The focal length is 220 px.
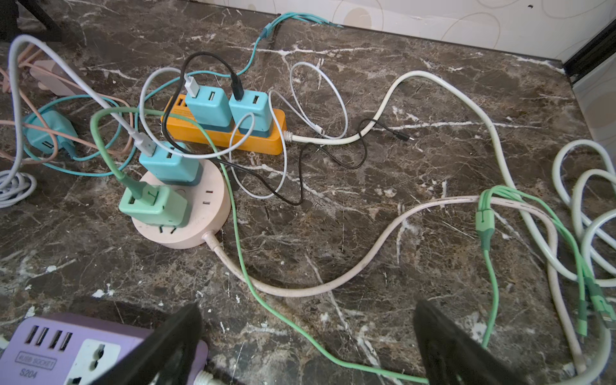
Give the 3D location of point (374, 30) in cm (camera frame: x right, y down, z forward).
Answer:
(13.5, -30.2, 43.5)

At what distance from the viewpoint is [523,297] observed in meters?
0.236

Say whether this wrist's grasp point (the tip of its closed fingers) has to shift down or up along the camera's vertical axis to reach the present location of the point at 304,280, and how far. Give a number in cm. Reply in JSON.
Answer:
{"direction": "down", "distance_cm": 4.2}

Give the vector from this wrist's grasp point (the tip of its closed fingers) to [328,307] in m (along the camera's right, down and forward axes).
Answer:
(0.022, 0.066, 0.133)

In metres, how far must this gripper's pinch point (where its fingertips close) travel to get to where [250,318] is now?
0.158

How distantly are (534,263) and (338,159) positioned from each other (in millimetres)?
256

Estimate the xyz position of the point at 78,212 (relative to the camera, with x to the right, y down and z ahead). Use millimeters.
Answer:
(-277, 25, 259)

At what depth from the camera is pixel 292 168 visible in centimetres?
29.0

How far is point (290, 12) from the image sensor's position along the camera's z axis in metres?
0.423

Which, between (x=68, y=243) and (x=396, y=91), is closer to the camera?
(x=68, y=243)

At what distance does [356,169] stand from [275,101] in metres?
0.161

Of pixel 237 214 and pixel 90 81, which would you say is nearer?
pixel 237 214

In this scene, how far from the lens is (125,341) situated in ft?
0.607

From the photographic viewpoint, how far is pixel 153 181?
245 mm

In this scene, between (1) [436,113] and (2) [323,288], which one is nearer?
(2) [323,288]

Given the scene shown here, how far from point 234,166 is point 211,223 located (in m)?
0.076

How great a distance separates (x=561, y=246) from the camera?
25.9cm

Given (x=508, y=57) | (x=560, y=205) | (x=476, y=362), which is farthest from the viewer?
(x=508, y=57)

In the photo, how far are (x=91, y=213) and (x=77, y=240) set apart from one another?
0.030m

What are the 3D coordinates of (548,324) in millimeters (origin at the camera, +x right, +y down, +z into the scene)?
(254, 133, 226)

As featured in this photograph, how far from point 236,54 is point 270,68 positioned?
0.068m

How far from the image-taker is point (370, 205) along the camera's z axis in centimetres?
27.3

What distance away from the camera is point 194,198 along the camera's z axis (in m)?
0.238

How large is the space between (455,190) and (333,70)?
0.257 meters

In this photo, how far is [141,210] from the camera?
18.6 cm

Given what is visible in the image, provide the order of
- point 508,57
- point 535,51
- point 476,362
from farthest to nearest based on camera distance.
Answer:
1. point 535,51
2. point 508,57
3. point 476,362

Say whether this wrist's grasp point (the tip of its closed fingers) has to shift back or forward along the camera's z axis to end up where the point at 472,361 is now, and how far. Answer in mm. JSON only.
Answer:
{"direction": "back", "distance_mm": 33}
